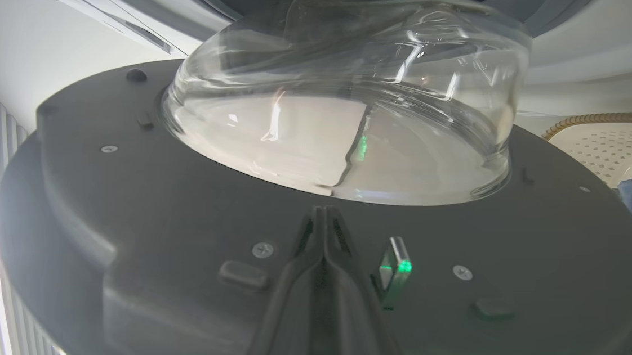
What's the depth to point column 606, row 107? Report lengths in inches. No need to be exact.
Looks like 12 inches.
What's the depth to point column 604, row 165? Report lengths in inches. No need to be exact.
Looks like 15 inches.
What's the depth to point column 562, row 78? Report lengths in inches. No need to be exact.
Looks like 11 inches.
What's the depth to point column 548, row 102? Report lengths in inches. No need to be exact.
Looks like 14 inches.
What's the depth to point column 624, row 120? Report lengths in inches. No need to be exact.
Looks like 12 inches.
